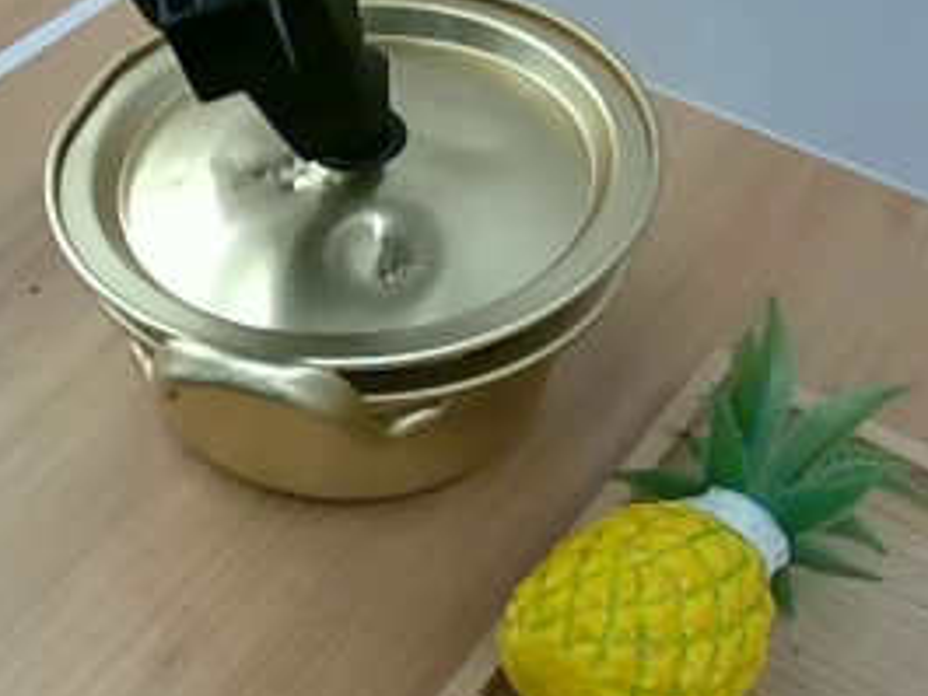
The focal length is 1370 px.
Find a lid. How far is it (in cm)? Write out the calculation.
Position in the image: (236, 246)
Edges: (77, 266), (643, 95)
Size in pixels = sqrt((643 - 77)**2 + (266 - 95)**2) = 591 px
True size ~ 17.1 cm
Distance = focal length * true size / size in pixels = 1370 * 17.1 / 591 = 39.6 cm
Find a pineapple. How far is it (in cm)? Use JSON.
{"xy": [635, 641], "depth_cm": 31.0}
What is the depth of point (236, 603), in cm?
39.1
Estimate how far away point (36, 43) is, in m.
0.568
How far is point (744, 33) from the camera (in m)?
0.516
